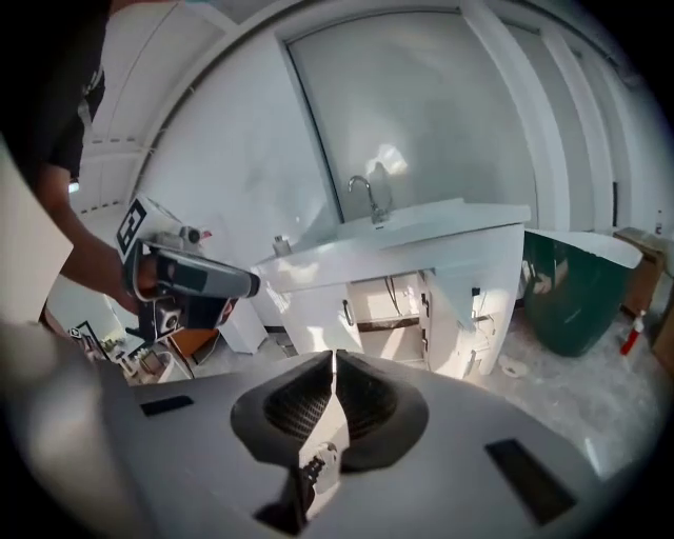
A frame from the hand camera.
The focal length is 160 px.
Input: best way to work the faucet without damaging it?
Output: Move its handle gently, don't pull the spout.
Input: Please estimate how far the chrome tap at (375,213) lies from the white sink cabinet at (425,303). In centimetres, please.
Output: 51.2 centimetres.
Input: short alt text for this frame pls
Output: Fisheye gripper view of a white bathroom vanity
Input: Tell me the distance from the camera to the chrome tap at (375,213). In centimetres, please.
Output: 78.8 centimetres.
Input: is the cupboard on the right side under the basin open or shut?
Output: It's open, with the inside showing.
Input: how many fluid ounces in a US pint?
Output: A US pint is 16 US fluid ounces.
